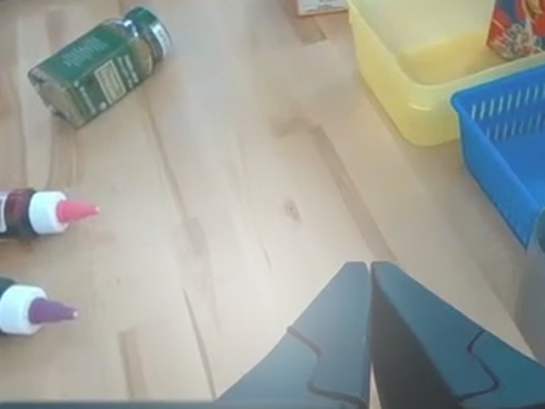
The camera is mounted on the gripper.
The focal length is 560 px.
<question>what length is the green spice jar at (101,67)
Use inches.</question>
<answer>Probably 4.4 inches.</answer>
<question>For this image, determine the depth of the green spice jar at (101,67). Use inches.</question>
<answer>It's 16.8 inches away.</answer>
